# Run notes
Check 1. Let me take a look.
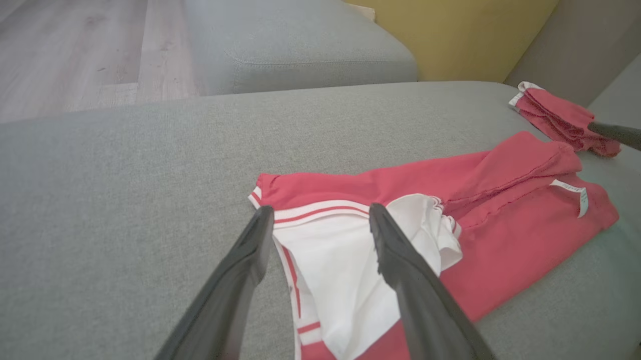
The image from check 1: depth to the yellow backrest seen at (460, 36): 631mm
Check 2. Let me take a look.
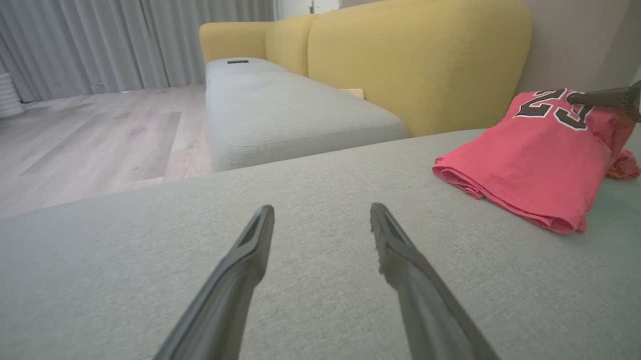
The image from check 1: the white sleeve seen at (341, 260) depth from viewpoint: 170mm
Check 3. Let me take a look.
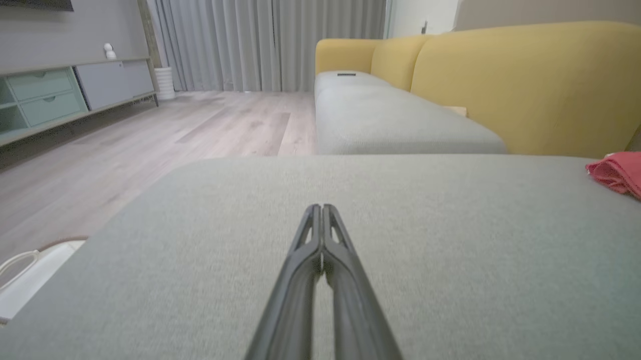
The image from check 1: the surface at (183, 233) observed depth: 197mm
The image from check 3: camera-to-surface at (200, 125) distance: 2033mm
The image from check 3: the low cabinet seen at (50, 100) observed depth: 1496mm
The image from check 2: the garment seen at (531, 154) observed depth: 292mm
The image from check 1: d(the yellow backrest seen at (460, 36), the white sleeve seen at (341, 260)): 743mm
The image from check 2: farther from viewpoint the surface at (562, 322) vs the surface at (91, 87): the surface at (91, 87)
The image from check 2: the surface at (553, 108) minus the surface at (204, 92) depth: -2498mm
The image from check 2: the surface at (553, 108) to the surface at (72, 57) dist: 4193mm
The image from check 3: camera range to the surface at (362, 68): 2733mm
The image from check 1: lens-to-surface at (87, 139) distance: 257mm
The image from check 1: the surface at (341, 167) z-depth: 269mm
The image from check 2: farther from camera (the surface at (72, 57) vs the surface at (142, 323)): the surface at (72, 57)
